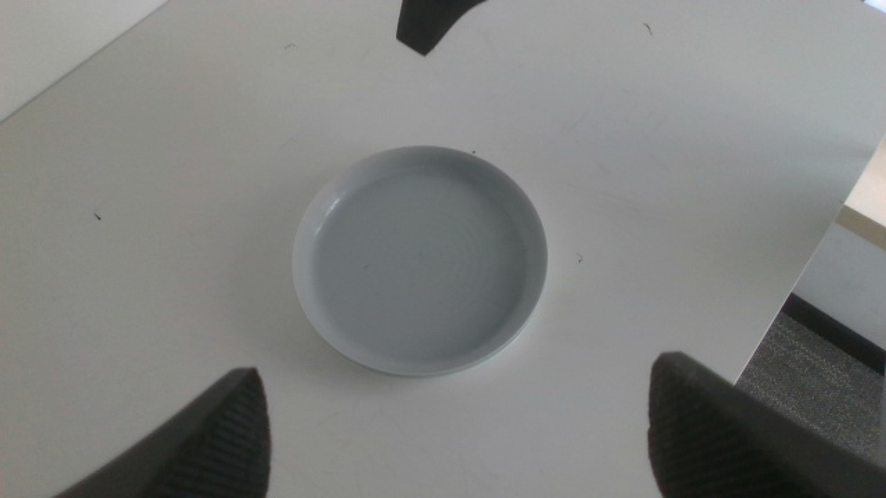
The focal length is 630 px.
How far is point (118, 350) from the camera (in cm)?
45.4
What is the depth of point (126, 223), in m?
0.520
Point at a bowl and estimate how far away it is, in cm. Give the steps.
Position in the image: (420, 259)
Opposite edges: (292, 261), (547, 261)
Size in pixels = 547 - 292 = 255 px
Real size: about 18.1 cm
Depth = focal length * real size / size in pixels = 630 * 18.1 / 255 = 44.7 cm
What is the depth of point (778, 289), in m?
0.458
